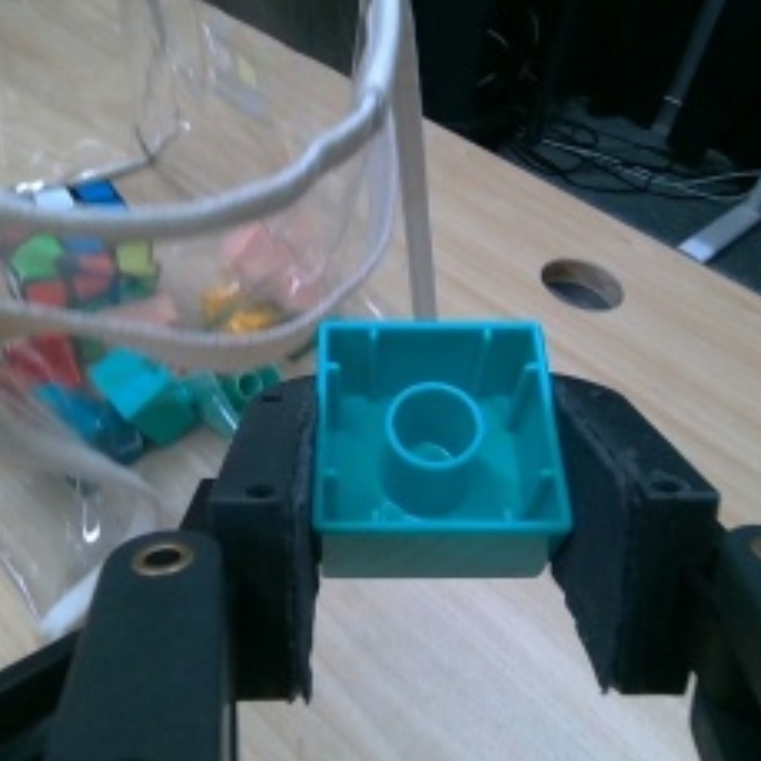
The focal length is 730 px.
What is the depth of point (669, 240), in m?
1.70
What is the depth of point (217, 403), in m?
0.30
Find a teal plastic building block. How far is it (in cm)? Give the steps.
Pixel: (393, 493)
Endpoints: (441, 324), (441, 576)
Apparent span = 576 - 324 = 252 px
Real span ~ 3.7 cm
Depth = focal length * real span / apparent span = 730 * 3.7 / 252 = 10.7 cm
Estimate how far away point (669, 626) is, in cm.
7.5
